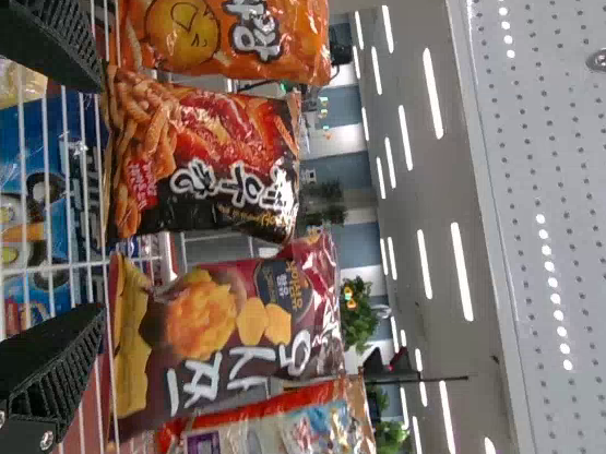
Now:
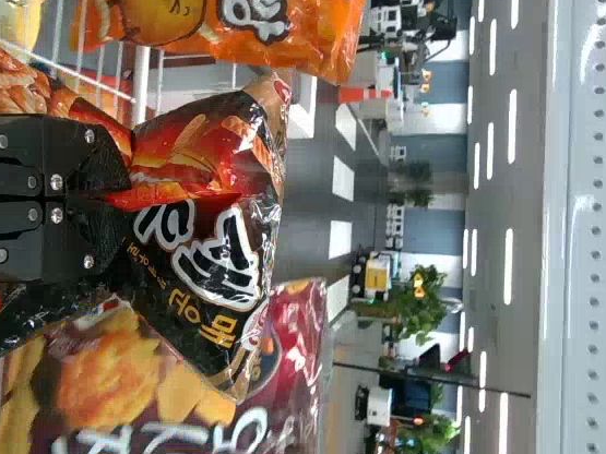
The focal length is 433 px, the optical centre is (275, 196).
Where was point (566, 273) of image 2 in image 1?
[491, 191]
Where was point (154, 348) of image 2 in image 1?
[228, 290]
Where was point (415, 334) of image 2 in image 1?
[354, 345]
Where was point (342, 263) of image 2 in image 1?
hidden
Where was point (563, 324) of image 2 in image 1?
[496, 225]
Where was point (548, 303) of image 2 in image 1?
[485, 213]
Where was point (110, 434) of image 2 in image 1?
[207, 362]
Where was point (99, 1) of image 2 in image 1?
[133, 40]
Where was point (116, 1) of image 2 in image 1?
[146, 40]
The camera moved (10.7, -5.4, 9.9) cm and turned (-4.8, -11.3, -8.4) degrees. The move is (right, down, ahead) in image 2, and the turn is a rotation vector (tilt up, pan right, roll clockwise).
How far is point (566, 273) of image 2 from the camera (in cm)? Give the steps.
Match in image 1: (491, 191)
Lens distortion: small
Without the rotation = (491, 191) rotated by (4.8, 11.3, 8.4) degrees = (612, 194)
Disparity in y = 194 − 273 = -79 px
Pixels from centre = 194 − 196 = -2 px
Depth = (focal length × move down − pixels from centre × move ahead) / disparity = (433 × (-5.4) − (-2) × 9.9) / (-79) = (-2338.2 − (-19.8)) / (-79) = -2318.4 / (-79) = 29.3 cm
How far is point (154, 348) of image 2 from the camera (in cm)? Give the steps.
Match in image 1: (228, 290)
Lens distortion: small
Without the rotation = (228, 290) rotated by (4.8, 11.3, 8.4) degrees = (303, 251)
Disparity in x = 303 − 154 = 149 px
Pixels from centre = 303 − 275 = 28 px
Depth = (focal length × move right − pixels from centre × move ahead) / disparity = (433 × 10.7 − 28 × 9.9) / 149 = (4633.1 − 277.2) / 149 = 4355.9 / 149 = 29.2 cm
